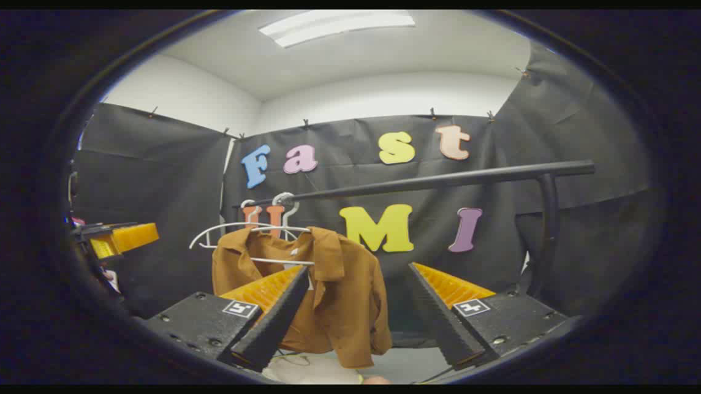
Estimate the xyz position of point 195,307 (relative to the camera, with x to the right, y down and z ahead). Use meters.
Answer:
(-0.078, 0.059, 0.062)

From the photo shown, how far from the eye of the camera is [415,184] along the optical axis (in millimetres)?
225

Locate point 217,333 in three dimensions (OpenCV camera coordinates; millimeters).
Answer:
(-54, 60, 48)

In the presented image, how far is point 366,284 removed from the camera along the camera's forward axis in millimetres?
444

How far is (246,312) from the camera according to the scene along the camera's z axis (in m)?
0.07

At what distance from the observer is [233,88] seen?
1.82 meters

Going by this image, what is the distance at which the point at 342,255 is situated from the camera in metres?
0.45

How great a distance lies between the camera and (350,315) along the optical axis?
41.6cm

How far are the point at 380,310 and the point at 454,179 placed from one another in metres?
0.43

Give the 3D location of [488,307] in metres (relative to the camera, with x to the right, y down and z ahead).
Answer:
(0.067, 0.058, 0.066)

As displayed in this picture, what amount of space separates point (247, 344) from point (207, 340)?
0.057 feet

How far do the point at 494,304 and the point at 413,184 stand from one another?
178 millimetres

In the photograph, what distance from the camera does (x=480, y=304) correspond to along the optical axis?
7.0 centimetres

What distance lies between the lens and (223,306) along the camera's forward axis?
7.0 centimetres

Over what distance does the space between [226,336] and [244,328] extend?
11mm

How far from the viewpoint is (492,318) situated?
0.184 feet
